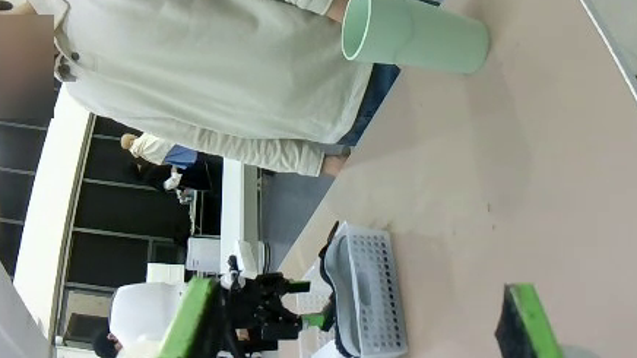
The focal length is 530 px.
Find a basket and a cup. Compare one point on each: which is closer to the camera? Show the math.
Basket: at (376, 310), depth ~ 70.0 cm
Cup: at (417, 37), depth ~ 56.2 cm
Compare the depths: 56.2 < 70.0
Closer: cup
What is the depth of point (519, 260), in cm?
49.9
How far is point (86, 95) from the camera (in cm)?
95.2
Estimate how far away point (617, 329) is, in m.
0.362
